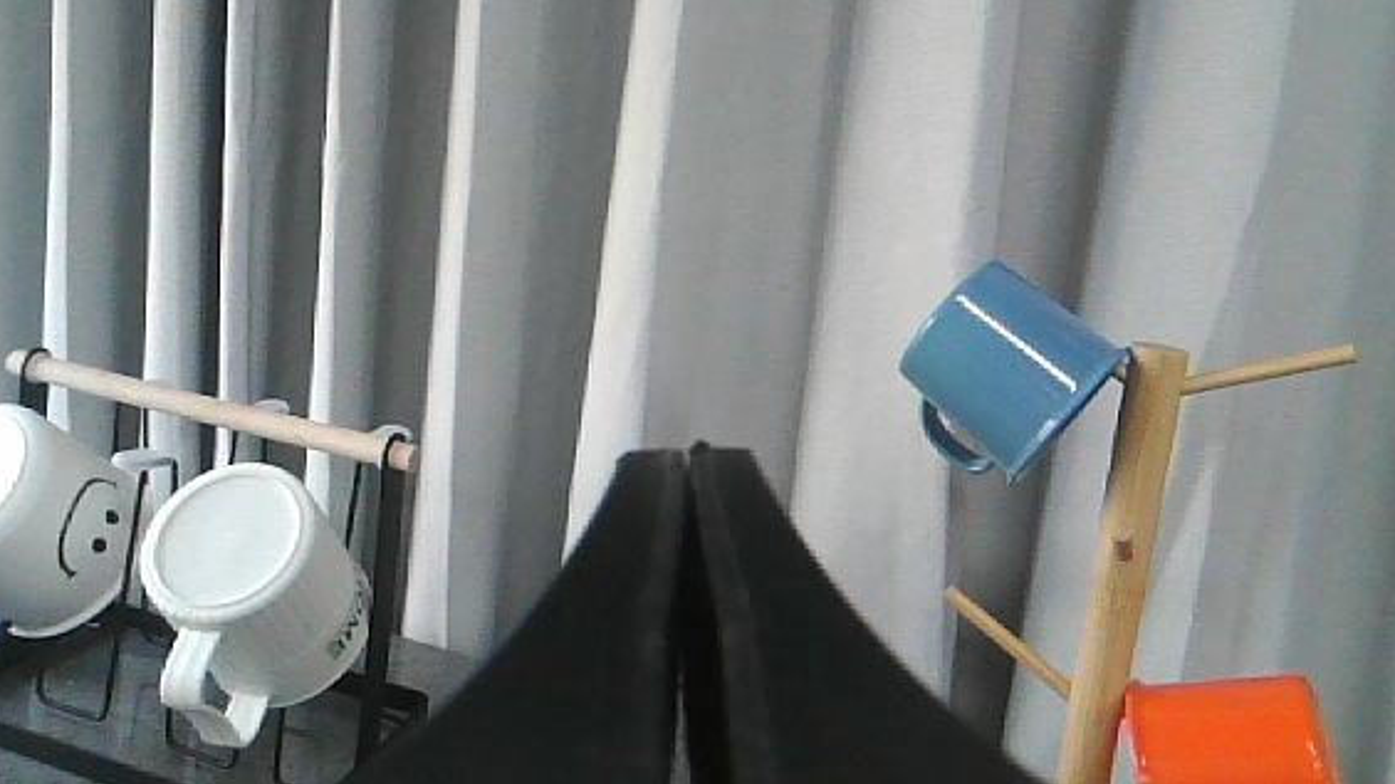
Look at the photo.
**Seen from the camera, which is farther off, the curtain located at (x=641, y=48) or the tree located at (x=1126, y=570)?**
The curtain.

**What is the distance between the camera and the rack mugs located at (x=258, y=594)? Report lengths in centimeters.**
52.3 centimeters.

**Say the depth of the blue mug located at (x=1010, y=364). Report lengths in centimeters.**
48.8 centimeters.

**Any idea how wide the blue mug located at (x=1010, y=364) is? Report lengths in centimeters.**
7.0 centimeters.

